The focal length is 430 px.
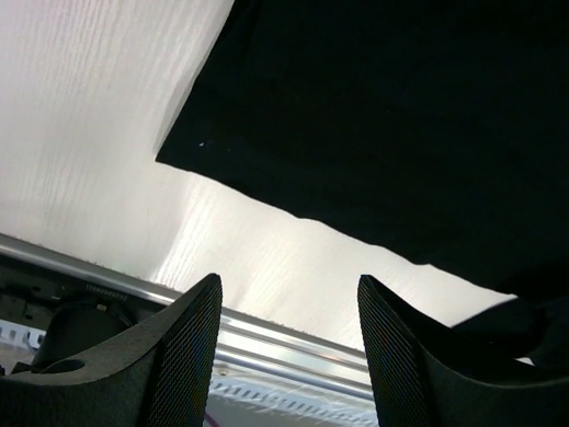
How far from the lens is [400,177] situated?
282 mm

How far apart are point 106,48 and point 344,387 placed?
383 mm

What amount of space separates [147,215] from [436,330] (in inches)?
9.91

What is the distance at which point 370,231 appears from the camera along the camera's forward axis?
0.31 meters

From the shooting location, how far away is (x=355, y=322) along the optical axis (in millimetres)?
386

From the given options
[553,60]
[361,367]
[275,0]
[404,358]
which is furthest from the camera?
[361,367]

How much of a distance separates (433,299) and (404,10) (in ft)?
0.80

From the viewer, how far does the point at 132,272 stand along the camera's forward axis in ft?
1.12

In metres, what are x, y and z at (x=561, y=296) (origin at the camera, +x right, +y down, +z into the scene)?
(0.233, 0.070, 0.349)

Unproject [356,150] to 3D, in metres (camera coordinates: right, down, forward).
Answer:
(0.045, -0.039, 0.269)

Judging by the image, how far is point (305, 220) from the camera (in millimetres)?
310

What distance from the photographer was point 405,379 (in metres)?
0.09

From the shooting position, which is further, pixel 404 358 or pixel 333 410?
pixel 333 410

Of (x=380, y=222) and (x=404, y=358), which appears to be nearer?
(x=404, y=358)

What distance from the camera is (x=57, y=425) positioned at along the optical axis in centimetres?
5.2

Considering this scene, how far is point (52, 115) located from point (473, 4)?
240 millimetres

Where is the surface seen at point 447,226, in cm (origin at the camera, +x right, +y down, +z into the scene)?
(11.9, 0.9, 30.9)

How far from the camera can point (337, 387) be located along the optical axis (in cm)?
45.0

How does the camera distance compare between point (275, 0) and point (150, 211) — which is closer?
point (275, 0)

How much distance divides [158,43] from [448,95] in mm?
163

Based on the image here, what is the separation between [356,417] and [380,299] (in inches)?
17.39

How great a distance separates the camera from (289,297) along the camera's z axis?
1.189 feet

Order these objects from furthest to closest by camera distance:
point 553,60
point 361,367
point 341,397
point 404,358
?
1. point 341,397
2. point 361,367
3. point 553,60
4. point 404,358
